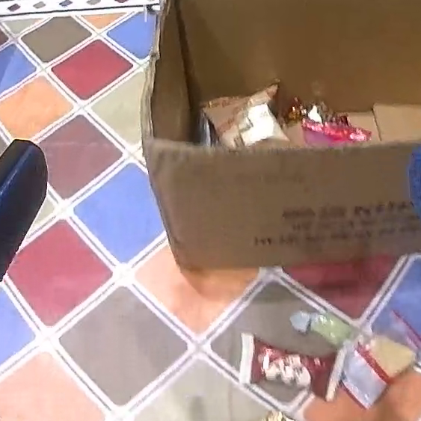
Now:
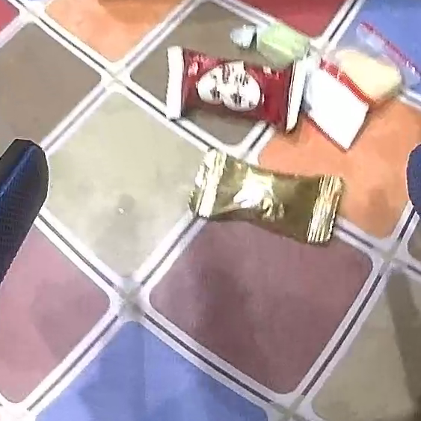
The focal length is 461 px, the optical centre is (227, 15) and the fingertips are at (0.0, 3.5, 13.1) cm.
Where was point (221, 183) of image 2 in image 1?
out of view
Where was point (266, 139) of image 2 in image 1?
[310, 399]
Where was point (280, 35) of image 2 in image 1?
[328, 325]
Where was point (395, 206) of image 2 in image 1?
out of view
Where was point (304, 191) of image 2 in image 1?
out of view
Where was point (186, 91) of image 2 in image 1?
[255, 369]
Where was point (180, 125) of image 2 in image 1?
[249, 388]
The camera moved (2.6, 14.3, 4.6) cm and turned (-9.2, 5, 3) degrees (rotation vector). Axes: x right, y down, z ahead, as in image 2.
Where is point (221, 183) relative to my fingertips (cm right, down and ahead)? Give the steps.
Match in image 1: out of view, so can't triangulate
Depth: about 18.1 cm
Right of the camera: about -0.2 cm
Down from the camera: about 6.9 cm
From the fingertips = (right, down, depth) - fingertips = (-0.2, 6.9, 18.1) - (0.0, 3.5, 13.1) = (-0.2, 3.4, 5.0) cm
Between the fingers? no
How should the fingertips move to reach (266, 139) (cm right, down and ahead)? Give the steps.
Match in image 1: (310, 399)
Lens distortion: too large to triangulate
Depth: about 20.1 cm
Right of the camera: about 1.8 cm
Down from the camera: about 5.6 cm
From the fingertips = (right, down, depth) - fingertips = (1.8, 5.6, 20.1) - (0.0, 3.5, 13.1) = (1.8, 2.1, 7.0) cm
Between the fingers? no
